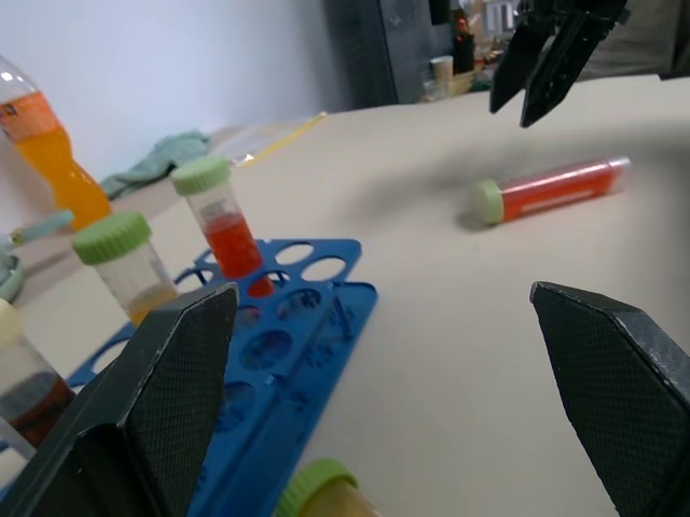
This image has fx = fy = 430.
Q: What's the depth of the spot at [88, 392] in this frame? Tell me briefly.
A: Close to 6.1 cm.
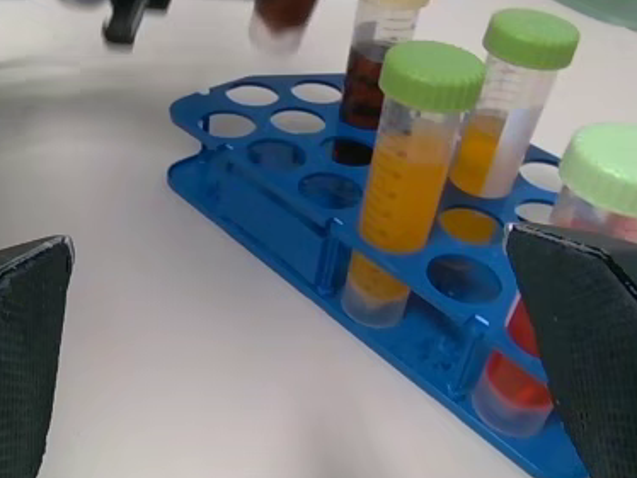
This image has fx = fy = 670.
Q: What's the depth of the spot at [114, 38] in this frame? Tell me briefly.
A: Close to 29.4 cm.
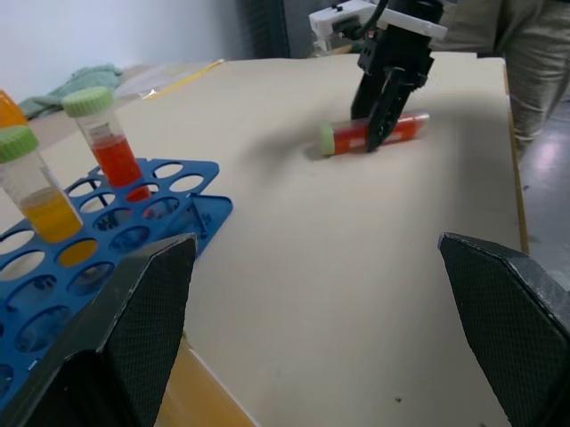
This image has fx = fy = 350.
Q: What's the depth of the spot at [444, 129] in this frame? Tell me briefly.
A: Close to 37.5 cm.
